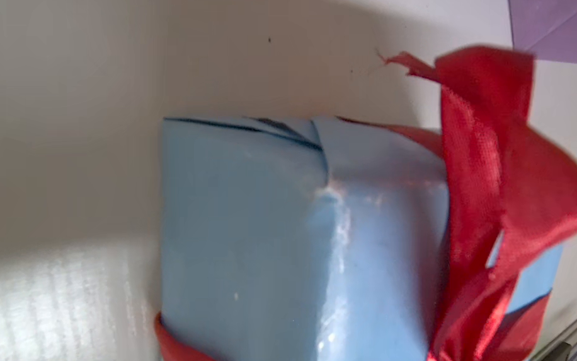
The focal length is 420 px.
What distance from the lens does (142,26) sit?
0.411ft

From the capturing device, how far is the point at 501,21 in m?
0.24

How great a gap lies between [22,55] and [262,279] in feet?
0.25

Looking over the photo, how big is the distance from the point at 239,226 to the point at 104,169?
50mm

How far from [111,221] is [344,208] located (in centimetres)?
8.0

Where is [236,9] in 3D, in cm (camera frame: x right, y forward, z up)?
(-1.6, 14.2, 4.8)

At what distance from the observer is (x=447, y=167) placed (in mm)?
102

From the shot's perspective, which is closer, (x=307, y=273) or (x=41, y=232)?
(x=307, y=273)

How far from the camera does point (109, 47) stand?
0.12 meters

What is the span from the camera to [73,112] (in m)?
0.12

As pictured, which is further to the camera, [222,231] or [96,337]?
[96,337]

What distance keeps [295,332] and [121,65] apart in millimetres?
84

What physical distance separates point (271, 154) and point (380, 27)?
113mm

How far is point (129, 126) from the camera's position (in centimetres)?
12.7

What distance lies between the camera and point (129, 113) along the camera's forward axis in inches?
4.99

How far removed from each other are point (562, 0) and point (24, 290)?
25.9 cm

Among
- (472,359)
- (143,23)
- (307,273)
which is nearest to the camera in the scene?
(307,273)

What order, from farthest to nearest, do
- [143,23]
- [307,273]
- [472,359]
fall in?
[143,23], [472,359], [307,273]

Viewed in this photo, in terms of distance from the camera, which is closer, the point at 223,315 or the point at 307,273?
the point at 307,273

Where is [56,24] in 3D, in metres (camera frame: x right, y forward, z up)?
(-0.056, 0.113, 0.034)

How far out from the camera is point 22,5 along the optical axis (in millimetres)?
108

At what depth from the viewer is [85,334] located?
129 mm

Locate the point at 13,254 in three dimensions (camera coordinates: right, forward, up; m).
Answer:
(-0.073, 0.114, -0.019)
